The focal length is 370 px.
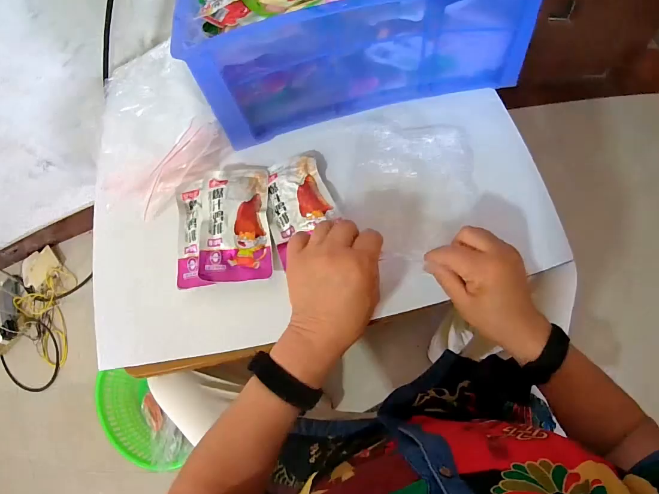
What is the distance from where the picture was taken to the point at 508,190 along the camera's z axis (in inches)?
16.00

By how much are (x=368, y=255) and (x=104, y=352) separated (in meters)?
0.359

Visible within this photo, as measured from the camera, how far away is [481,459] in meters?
0.232

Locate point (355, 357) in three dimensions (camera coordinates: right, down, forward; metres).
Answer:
(0.063, 0.266, 0.862)

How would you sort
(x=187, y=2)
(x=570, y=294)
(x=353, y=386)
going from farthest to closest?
(x=353, y=386) → (x=570, y=294) → (x=187, y=2)

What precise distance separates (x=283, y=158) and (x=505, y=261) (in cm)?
29.0

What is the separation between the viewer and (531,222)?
0.394 m

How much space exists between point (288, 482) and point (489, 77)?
59.9 cm

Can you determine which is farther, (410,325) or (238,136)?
(410,325)

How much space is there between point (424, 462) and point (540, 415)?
0.263 metres

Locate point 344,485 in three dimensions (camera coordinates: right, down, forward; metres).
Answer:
(0.012, 0.187, 0.246)

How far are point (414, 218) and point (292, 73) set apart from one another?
0.213 m

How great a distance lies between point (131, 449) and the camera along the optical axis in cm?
76.6

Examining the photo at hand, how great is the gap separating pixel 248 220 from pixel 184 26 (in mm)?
233

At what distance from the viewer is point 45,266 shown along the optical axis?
99.4 centimetres

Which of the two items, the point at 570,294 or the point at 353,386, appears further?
the point at 353,386

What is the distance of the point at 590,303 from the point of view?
86.5 centimetres

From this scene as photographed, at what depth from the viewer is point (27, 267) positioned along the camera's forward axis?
3.305ft

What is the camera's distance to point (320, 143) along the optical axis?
44.9 centimetres

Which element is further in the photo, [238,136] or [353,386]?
[353,386]

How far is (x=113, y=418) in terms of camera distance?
78.3cm

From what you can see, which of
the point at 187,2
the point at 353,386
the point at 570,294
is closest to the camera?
the point at 187,2

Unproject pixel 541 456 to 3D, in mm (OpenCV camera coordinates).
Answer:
(162, 159, 214)
